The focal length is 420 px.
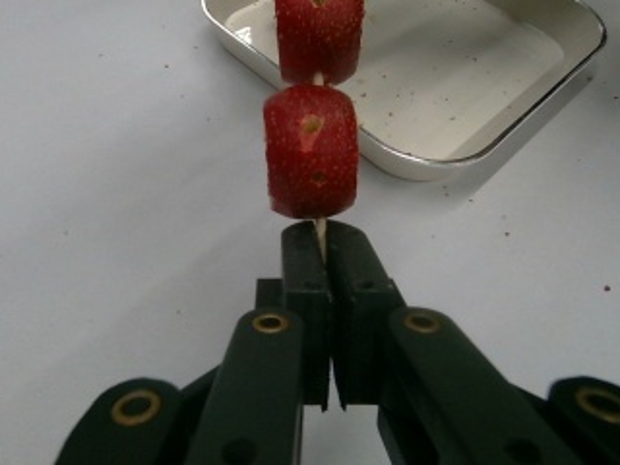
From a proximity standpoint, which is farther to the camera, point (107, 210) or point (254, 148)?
point (254, 148)

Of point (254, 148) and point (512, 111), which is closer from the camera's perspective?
point (254, 148)

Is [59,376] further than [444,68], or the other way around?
[444,68]

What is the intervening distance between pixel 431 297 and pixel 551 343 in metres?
0.039

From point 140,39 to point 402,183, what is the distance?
0.467 ft

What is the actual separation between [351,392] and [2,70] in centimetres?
20.4

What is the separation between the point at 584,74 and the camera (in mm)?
217

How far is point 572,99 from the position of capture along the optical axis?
0.206 m

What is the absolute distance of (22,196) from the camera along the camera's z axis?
14.5 centimetres

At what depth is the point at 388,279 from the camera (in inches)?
3.11

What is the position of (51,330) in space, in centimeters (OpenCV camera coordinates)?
(-8.0, 3.0, 12.2)

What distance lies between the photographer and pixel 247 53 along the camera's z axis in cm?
17.8

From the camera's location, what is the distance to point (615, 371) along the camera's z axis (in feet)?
0.454

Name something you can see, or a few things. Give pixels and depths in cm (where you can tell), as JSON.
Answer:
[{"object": "white tray", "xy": [485, 146]}, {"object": "thin wooden skewer", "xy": [320, 227], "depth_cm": 9.6}]

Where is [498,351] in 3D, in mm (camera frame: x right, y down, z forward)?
(59, 37, 137)

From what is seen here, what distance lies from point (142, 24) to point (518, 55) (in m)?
0.188

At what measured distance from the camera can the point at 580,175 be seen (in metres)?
0.181

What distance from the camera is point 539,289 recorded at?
0.494ft
